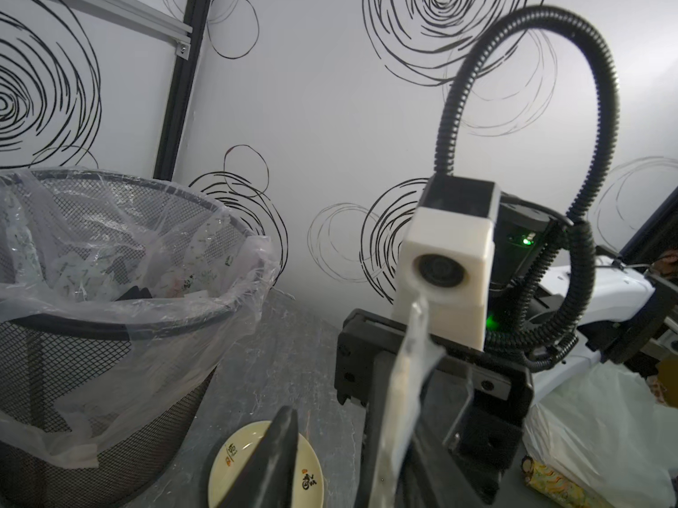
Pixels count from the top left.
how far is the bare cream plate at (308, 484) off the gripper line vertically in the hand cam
381 mm down relative to the gripper axis.

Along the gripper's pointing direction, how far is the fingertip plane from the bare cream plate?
That'd be 168 mm.

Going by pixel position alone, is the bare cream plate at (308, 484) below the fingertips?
Yes.

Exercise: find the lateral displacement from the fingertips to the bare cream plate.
That's 52 mm to the left.

